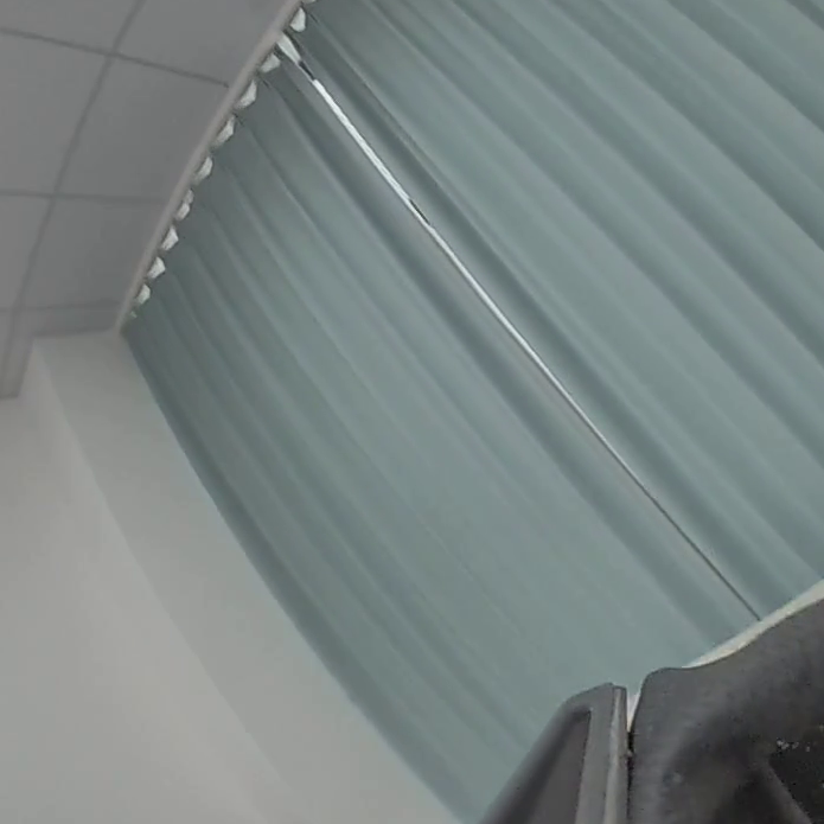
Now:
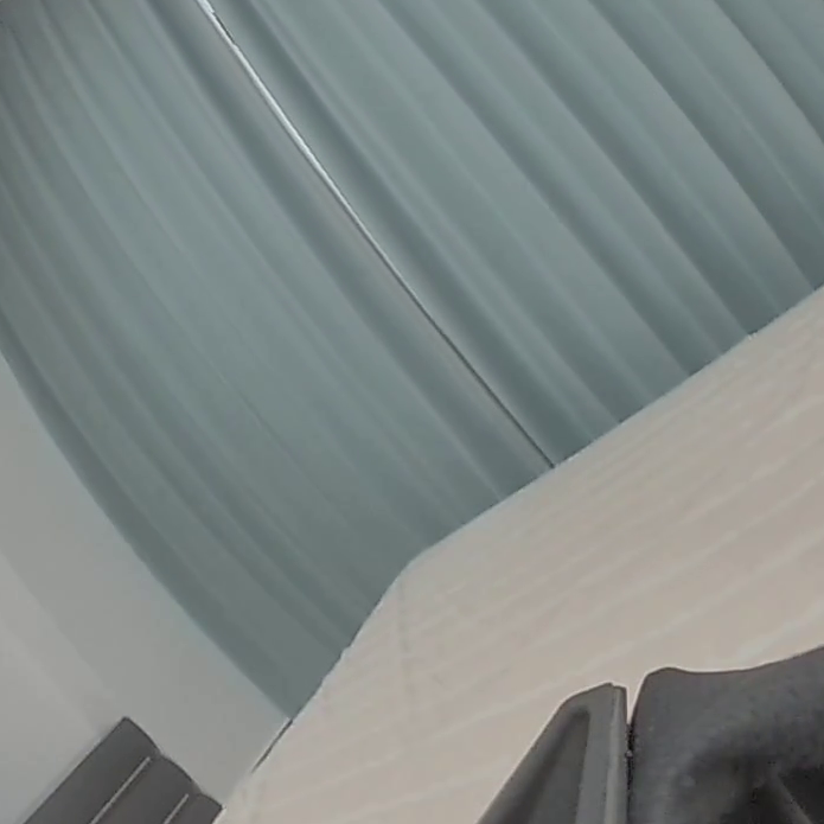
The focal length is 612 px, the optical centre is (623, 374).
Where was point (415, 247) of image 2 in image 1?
[618, 418]
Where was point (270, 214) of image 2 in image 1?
[480, 388]
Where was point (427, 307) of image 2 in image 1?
[630, 471]
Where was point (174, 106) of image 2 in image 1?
[383, 290]
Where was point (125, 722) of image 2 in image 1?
out of view
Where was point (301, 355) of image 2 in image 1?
[511, 513]
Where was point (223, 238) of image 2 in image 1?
[435, 409]
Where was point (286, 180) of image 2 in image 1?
[494, 359]
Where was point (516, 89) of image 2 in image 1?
[703, 275]
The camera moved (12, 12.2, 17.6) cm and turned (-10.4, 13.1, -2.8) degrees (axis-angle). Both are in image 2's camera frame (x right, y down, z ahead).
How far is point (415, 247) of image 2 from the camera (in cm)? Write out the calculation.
Same point in image 1: (618, 418)
Lens distortion: too large to triangulate
Estimated depth ≈ 146.1 cm
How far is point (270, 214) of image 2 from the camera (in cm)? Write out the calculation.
Same point in image 1: (480, 388)
Lens distortion: too large to triangulate
Estimated depth ≈ 147.3 cm
